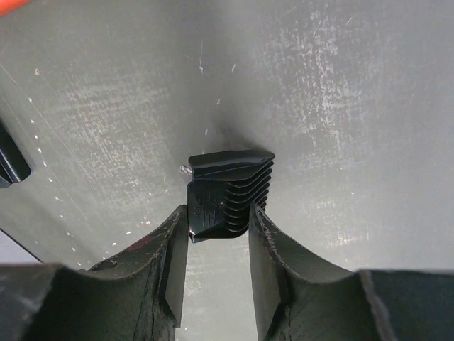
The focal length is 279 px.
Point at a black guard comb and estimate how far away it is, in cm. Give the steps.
Position in the image: (228, 196)
Edges: (229, 150), (232, 238)
Size in pixels = sqrt((232 - 229)^2 + (238 - 150)^2) = 88 px
Real size: about 4.7 cm
Depth = focal length * real size / size in pixels = 279 * 4.7 / 88 = 14.9 cm
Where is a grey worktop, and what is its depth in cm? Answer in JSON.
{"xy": [341, 107], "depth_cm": 13.7}
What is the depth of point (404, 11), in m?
0.115
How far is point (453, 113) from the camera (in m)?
0.138
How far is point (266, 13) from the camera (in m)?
0.117
